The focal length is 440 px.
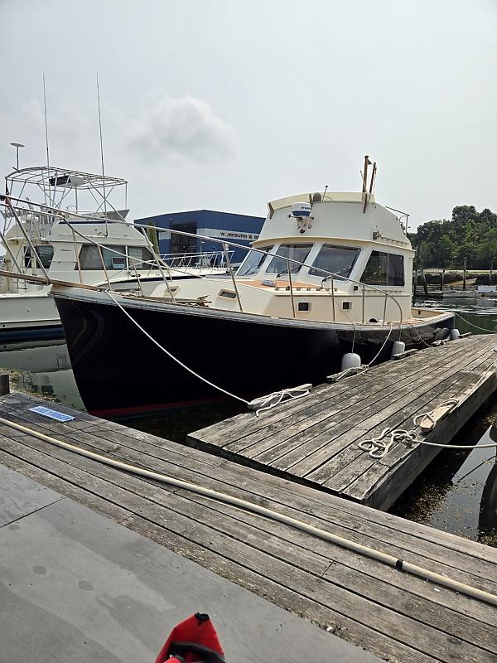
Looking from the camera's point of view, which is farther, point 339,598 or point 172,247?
point 172,247

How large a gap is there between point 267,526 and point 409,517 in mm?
2116

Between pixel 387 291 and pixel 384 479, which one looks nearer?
pixel 384 479

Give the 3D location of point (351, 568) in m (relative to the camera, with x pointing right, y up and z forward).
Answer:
(0.50, -1.15, 2.15)

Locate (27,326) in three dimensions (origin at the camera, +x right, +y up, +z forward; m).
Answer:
(-7.15, 0.17, 14.39)

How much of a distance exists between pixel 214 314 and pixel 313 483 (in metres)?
2.89

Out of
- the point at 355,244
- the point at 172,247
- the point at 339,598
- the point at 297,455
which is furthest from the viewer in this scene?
the point at 172,247

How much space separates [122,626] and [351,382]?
4840 millimetres

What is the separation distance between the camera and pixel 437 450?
449cm

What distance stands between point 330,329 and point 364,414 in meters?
2.03

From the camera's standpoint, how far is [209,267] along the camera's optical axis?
19.1m

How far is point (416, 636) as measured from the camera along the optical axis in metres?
1.75

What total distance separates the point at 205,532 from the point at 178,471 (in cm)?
80

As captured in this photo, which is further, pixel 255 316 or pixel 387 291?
pixel 387 291

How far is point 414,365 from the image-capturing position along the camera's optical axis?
24.7ft

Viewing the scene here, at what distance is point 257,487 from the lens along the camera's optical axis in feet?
9.73

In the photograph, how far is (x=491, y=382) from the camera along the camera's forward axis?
6.86 metres

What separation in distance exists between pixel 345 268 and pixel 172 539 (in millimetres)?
6119

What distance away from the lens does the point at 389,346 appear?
8211mm

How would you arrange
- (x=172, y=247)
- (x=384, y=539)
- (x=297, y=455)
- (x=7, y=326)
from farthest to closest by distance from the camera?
1. (x=172, y=247)
2. (x=7, y=326)
3. (x=297, y=455)
4. (x=384, y=539)

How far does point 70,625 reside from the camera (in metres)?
1.72

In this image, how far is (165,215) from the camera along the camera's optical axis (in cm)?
3944

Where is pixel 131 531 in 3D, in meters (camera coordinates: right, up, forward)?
(-0.63, -1.08, 2.40)
